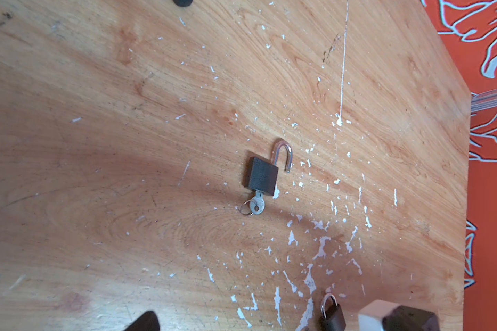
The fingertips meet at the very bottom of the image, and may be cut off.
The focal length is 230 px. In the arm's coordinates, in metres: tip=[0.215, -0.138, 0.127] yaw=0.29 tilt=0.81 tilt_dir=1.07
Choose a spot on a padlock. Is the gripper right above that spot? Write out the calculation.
Padlock: at (332, 320)
Spot straight below the gripper: (180, 266)
Gap right in the picture ≈ 0.168 m
Gap up in the picture ≈ -0.079 m
Picture right, in the arm's axes = (cos(yaw), sin(yaw)) = (cos(0.29), sin(0.29)) = (0.958, 0.286)
Picture up, in the arm's axes = (-sin(yaw), cos(yaw)) = (-0.286, 0.958)
Move = gap right * picture right + gap up * picture up = 0.168 * (0.958, 0.286) + (-0.079) * (-0.286, 0.958) = (0.184, -0.028) m
New position = tip + move = (0.215, -0.138) + (0.184, -0.028) = (0.399, -0.166) m
Length of the move = sqrt(0.184^2 + (-0.028)^2) = 0.186 m
Lined up (within 0.02 m)? 0.186 >= 0.02, so no
